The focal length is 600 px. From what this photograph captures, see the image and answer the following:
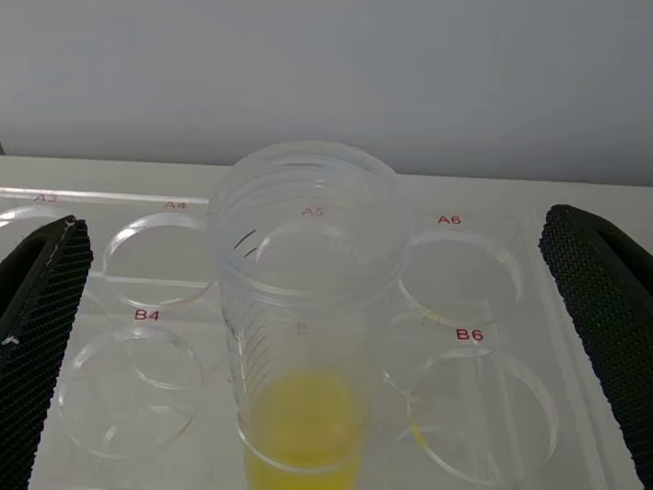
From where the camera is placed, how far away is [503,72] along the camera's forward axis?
266 mm

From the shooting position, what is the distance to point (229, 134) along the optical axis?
0.930 ft

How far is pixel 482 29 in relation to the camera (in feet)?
0.826

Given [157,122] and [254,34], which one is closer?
[254,34]

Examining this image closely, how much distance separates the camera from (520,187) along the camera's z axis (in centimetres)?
28.7

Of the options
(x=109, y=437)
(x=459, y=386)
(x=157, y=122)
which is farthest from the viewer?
(x=157, y=122)

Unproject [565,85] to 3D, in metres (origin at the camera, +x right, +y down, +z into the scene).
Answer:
(0.103, -0.069, 0.272)

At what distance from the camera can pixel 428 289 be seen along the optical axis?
23.6 centimetres

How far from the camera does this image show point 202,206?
0.260m

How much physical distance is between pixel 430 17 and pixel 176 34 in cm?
10.4

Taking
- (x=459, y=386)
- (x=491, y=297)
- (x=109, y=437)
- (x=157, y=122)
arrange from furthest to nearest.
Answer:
(x=157, y=122)
(x=491, y=297)
(x=459, y=386)
(x=109, y=437)

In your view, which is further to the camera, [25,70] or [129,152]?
[129,152]

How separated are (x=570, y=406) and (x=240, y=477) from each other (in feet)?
0.372

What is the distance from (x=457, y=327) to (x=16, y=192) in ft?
0.655

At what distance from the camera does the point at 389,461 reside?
18.4 centimetres

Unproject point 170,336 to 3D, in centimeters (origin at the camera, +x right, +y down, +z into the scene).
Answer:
(-5.4, 3.2, 20.4)

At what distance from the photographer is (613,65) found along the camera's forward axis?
10.45 inches

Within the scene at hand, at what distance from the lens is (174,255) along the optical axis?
0.232 meters

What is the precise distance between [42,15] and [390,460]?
21.8cm

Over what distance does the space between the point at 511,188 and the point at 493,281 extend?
2.46 inches

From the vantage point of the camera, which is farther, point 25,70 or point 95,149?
point 95,149

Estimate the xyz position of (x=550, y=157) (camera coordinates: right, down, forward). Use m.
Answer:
(0.107, -0.042, 0.300)

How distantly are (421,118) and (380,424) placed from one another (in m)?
0.148
